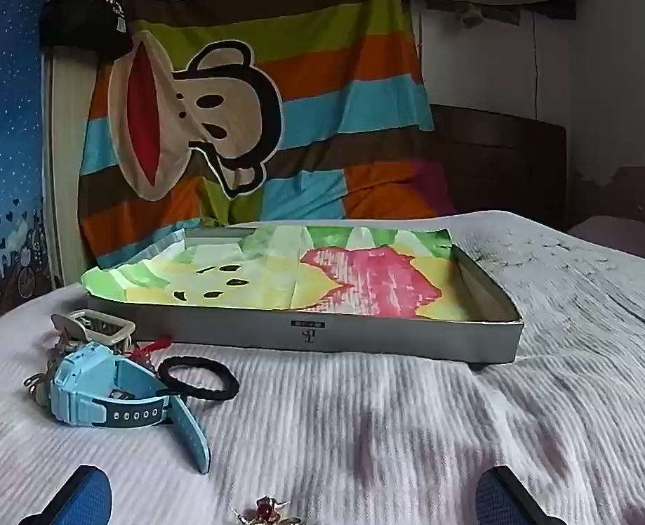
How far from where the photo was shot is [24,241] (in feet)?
3.288

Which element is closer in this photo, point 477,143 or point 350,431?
point 350,431

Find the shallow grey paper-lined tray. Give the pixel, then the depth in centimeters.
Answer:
[427, 346], 29.5 centimeters

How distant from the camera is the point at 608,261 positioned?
18.32 inches

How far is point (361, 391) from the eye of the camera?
10.01 inches

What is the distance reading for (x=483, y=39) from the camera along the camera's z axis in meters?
1.643

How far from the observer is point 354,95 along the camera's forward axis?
154.9cm

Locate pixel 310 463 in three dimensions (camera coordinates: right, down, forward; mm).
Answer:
(-5, 104, 208)

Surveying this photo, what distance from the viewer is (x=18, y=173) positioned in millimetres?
967

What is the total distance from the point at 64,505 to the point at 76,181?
5.086 ft

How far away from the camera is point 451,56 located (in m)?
1.682

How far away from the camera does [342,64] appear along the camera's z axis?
5.203ft

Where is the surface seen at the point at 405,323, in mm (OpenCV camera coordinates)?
(57, 41, 291)

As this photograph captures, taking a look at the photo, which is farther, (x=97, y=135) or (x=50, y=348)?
(x=97, y=135)

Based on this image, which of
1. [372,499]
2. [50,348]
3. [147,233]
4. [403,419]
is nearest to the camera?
[372,499]

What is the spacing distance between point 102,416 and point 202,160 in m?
1.328

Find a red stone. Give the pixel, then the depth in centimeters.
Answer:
(266, 508), 17.4 centimeters

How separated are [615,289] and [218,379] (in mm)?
408

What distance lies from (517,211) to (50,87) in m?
1.830
